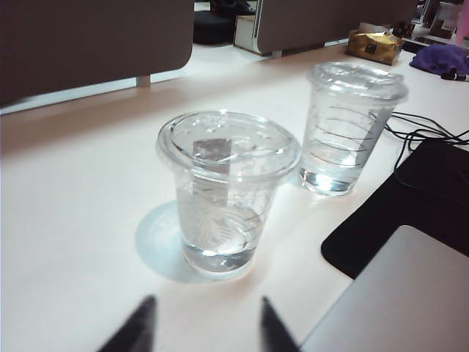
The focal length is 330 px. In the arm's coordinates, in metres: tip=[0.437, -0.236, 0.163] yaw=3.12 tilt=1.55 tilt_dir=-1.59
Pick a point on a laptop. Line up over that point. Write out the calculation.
Laptop: at (410, 301)
Going straight down, the gripper lands: below the picture
Gap right in the picture ≈ 0.134 m
Gap up in the picture ≈ 0.097 m
Picture right, in the arm's axes = (cos(yaw), sin(yaw)) = (cos(3.12), sin(3.12)) = (-1.000, 0.022)
Picture up, in the arm's axes = (-sin(yaw), cos(yaw)) = (-0.022, -1.000)
Move = gap right * picture right + gap up * picture up = 0.134 * (-1.000, 0.022) + 0.097 * (-0.022, -1.000) = (-0.136, -0.094) m
New position = tip + move = (0.437, -0.236) + (-0.136, -0.094) = (0.301, -0.330) m
Distance to move = sqrt((-0.136)^2 + (-0.094)^2) = 0.165 m
Lined up to begin with (within 0.02 m)? 0.165 >= 0.02, so no
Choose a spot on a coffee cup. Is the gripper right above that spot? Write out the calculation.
Coffee cup: at (223, 199)
Going straight down, the gripper lands: below the picture
Gap right in the picture ≈ 0.000 m
Gap up in the picture ≈ 0.115 m
Picture right, in the arm's axes = (cos(yaw), sin(yaw)) = (cos(3.12), sin(3.12)) = (-1.000, 0.022)
Picture up, in the arm's axes = (-sin(yaw), cos(yaw)) = (-0.022, -1.000)
Move = gap right * picture right + gap up * picture up = 0.000 * (-1.000, 0.022) + 0.115 * (-0.022, -1.000) = (-0.003, -0.115) m
New position = tip + move = (0.437, -0.236) + (-0.003, -0.115) = (0.434, -0.351) m
Distance to move = sqrt((-0.003)^2 + (-0.115)^2) = 0.115 m
Lined up (within 0.02 m)? 0.115 >= 0.02, so no
